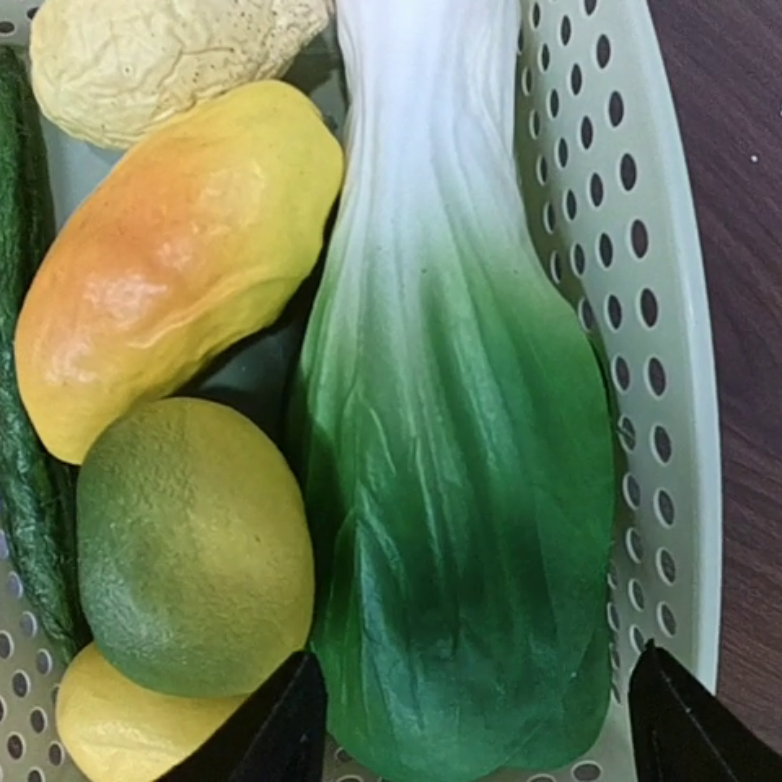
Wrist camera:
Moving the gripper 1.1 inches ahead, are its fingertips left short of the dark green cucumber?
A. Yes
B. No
A. Yes

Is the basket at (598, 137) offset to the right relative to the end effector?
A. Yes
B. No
A. Yes

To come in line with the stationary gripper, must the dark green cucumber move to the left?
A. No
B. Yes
A. No

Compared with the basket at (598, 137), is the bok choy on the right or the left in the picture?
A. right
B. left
B. left

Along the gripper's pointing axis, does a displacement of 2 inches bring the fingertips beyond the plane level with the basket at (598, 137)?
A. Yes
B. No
B. No

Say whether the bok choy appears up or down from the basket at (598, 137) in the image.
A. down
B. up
A. down

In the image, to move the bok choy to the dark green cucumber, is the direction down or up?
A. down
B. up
B. up

